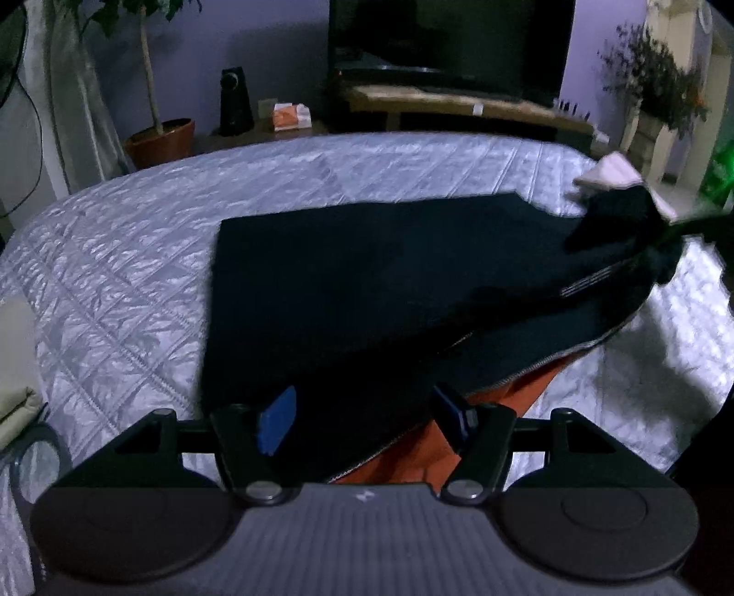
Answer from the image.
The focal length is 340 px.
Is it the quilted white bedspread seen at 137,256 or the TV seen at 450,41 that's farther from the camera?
the TV
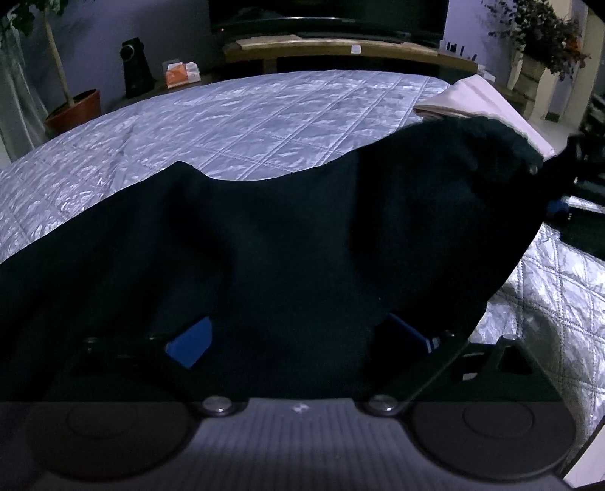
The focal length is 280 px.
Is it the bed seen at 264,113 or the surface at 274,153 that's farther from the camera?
the bed seen at 264,113
